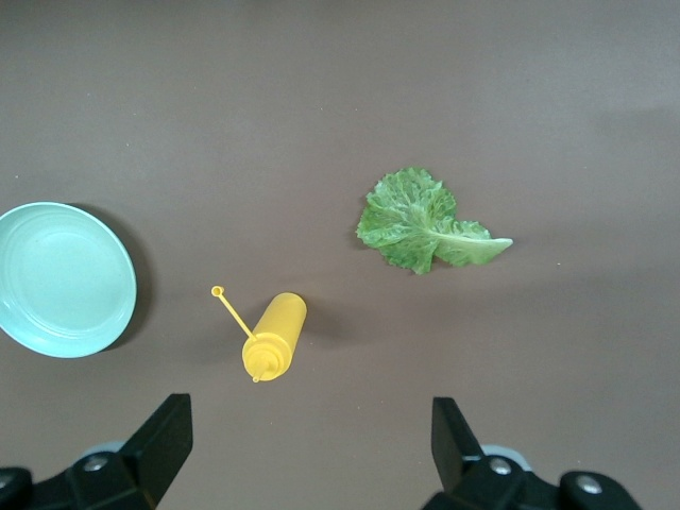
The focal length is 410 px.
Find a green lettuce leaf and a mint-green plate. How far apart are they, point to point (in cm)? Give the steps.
Green lettuce leaf: pixel (409, 223), depth ~ 48.4 cm
Mint-green plate: pixel (67, 271), depth ~ 52.1 cm
Gap in the image plane ~ 43.4 cm
Depth gap = 52.1 - 48.4 = 3.7 cm
Distance = sqrt(gap in the image plane**2 + depth gap**2) = sqrt(43.4**2 + 3.7**2) = 43.6 cm
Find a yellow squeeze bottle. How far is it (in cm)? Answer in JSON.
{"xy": [270, 344], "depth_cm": 38.0}
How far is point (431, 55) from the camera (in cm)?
46.5
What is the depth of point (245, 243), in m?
0.513
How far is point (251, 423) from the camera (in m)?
0.564
